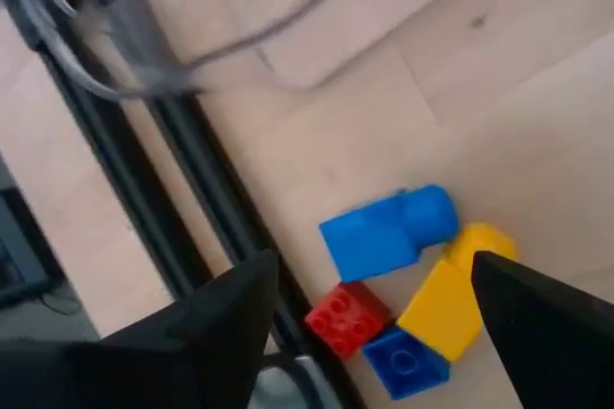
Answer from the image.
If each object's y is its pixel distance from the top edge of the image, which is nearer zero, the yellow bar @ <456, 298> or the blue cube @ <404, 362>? the yellow bar
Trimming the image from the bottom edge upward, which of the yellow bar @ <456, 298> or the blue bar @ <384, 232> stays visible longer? the blue bar
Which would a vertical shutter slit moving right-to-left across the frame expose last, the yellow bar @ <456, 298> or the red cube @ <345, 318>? the red cube
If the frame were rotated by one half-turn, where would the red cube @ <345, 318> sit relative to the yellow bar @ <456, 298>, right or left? right
